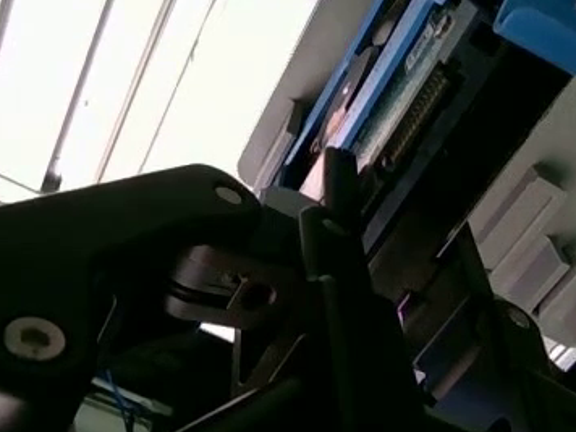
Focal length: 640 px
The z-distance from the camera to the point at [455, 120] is 12.8 centimeters.
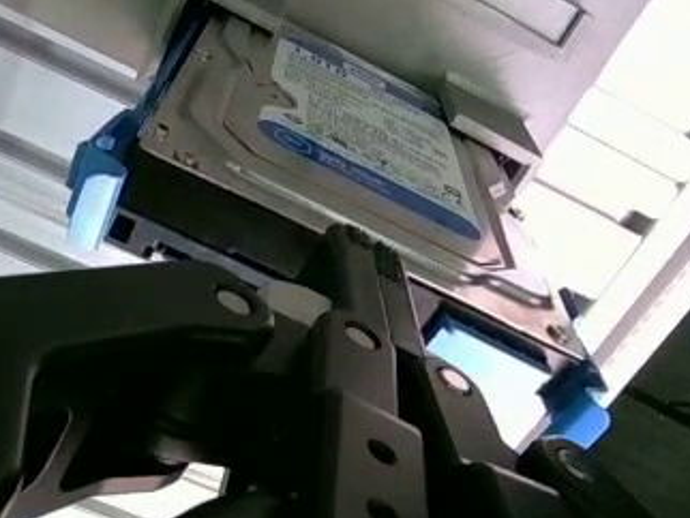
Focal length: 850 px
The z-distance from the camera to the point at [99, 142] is 16.0 centimeters.
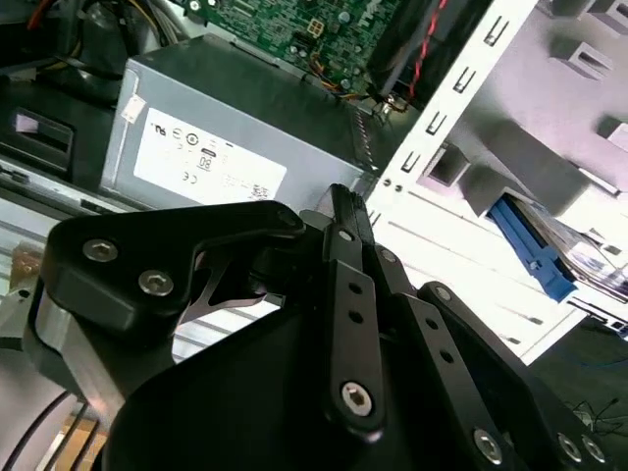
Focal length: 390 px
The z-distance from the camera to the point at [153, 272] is 7.6 centimeters.
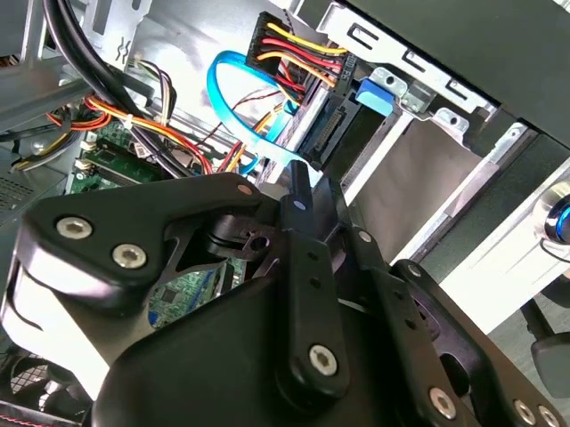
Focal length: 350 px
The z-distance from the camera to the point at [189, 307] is 42.0 centimeters.
